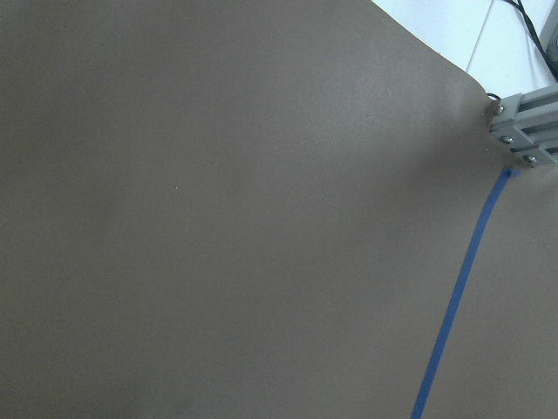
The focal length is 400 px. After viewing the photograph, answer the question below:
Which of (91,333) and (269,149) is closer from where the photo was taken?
(91,333)

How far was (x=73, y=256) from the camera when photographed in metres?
0.23

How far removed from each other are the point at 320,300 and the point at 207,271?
0.271ft

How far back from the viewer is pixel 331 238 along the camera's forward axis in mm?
288

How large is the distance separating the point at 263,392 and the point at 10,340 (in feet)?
0.49

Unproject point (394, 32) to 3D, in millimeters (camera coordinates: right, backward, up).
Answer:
(90, -315, 139)

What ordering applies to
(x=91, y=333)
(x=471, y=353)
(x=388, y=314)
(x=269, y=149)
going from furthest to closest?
(x=471, y=353)
(x=388, y=314)
(x=269, y=149)
(x=91, y=333)

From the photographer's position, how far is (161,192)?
0.806 ft

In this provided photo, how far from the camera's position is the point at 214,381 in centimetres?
25.3

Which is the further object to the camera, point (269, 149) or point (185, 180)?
point (269, 149)

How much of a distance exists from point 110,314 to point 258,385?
10.4 centimetres

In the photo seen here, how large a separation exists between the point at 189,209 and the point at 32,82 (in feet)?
0.36

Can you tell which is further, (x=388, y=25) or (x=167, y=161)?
(x=388, y=25)

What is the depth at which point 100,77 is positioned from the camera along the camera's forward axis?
0.772ft

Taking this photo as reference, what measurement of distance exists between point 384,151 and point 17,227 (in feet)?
0.81

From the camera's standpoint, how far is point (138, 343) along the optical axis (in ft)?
0.78

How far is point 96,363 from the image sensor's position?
22.9 centimetres

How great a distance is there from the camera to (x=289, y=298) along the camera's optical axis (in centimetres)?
27.4

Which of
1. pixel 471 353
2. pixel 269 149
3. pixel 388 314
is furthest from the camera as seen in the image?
pixel 471 353

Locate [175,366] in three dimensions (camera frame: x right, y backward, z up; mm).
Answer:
(-62, -245, -94)

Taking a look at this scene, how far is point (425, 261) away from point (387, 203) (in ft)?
0.19

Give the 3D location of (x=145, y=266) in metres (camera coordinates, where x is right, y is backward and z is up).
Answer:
(-0.079, -0.241, -0.033)

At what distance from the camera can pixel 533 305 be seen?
0.36m
